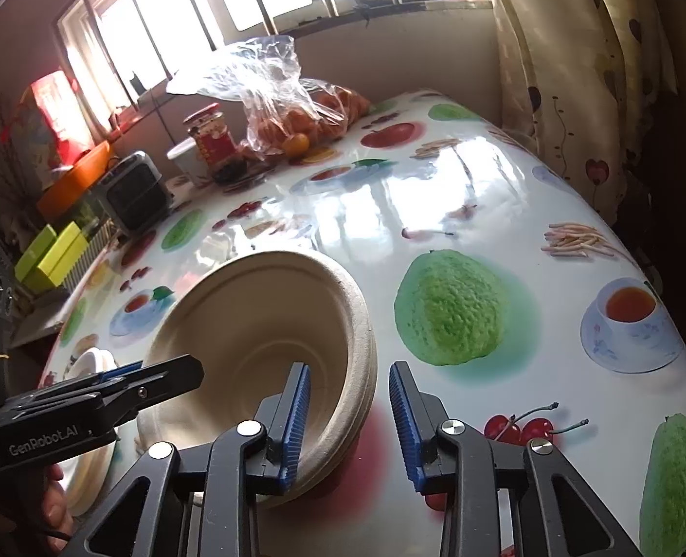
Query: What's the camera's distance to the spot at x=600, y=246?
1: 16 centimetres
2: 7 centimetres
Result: 1
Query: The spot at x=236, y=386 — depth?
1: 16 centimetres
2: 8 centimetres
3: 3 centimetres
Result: 1
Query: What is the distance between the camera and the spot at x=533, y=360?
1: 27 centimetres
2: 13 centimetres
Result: 2
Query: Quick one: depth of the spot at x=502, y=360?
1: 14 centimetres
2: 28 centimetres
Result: 1
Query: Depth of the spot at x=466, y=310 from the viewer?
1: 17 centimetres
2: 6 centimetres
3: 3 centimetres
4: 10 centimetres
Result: 1
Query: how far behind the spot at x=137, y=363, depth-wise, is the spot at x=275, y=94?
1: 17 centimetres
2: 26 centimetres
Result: 2
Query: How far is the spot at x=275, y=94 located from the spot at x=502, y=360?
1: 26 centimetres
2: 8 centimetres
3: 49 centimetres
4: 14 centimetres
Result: 3
